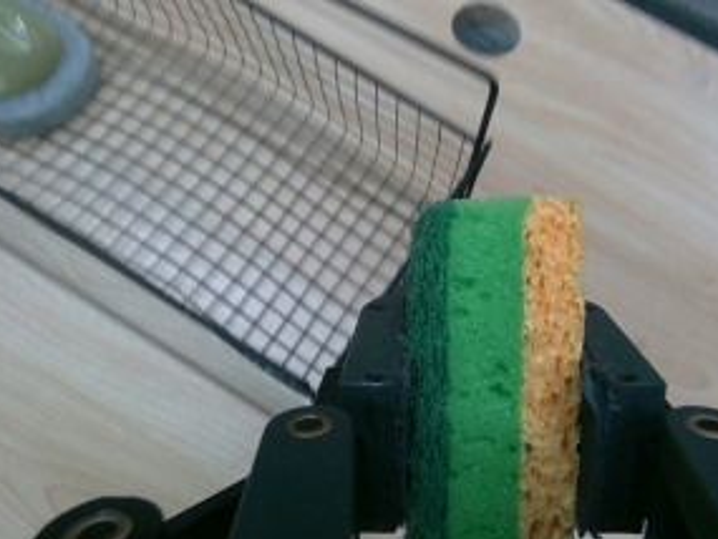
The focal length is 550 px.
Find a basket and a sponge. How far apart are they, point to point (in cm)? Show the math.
Basket: at (245, 167), depth ≈ 32.5 cm
Sponge: at (495, 293), depth ≈ 8.1 cm
Offset across the image ≈ 14.4 cm
Depth offset = 32.5 - 8.1 = 24.4 cm
Total distance = √(offset across the image² + depth offset²) = √(14.4² + 24.4²) = 28.3 cm
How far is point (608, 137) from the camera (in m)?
0.367
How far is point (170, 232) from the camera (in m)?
0.306
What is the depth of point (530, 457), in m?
0.079
